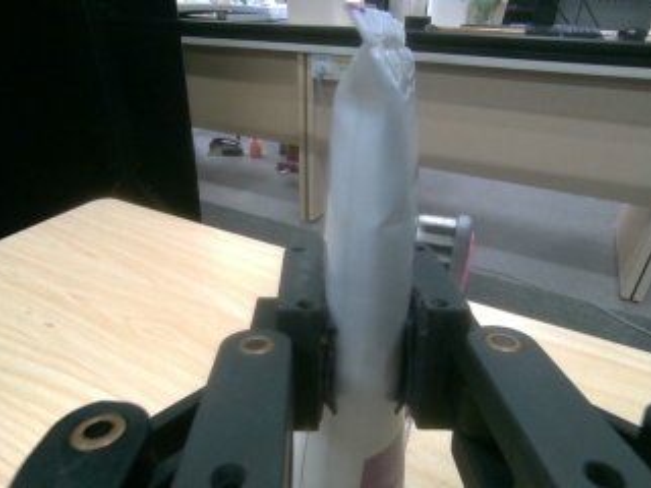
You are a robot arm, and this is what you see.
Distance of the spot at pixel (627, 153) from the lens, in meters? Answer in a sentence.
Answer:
The spot at pixel (627, 153) has a depth from the camera of 1.225 m.
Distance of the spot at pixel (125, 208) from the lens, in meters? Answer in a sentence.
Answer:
The spot at pixel (125, 208) has a depth from the camera of 0.562 m.
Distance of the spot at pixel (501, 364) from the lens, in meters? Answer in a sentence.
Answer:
The spot at pixel (501, 364) has a depth from the camera of 0.067 m.
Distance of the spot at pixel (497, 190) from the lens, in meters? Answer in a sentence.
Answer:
The spot at pixel (497, 190) has a depth from the camera of 2.127 m.
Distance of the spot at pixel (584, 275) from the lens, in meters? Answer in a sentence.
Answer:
The spot at pixel (584, 275) has a depth from the camera of 1.529 m.
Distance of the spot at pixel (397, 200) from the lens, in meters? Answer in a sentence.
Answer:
The spot at pixel (397, 200) has a depth from the camera of 0.074 m.
